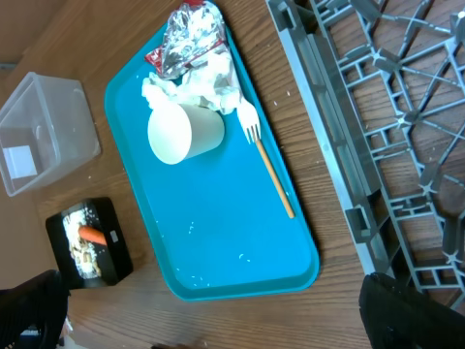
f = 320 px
Which half of the photo should I crop off to keep the part of the grey rack at [356, 146], left or right?
Answer: Left.
To keep a napkin apart from the grey rack at [356, 146], which side of the photo, left or right, should it be placed on?
Answer: Left.
